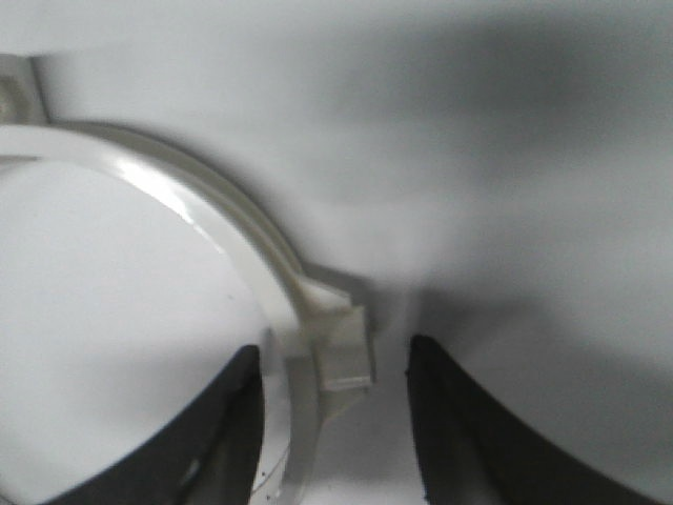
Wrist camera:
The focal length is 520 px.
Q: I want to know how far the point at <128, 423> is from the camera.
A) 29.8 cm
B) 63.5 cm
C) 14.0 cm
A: C
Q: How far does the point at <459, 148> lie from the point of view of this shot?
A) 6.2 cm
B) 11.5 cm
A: B
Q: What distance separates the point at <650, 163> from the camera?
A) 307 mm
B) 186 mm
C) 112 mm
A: C
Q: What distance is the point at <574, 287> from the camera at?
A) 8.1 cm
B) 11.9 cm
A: B
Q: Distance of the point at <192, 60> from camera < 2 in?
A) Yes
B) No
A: B
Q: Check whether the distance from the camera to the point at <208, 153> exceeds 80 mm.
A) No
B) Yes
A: B
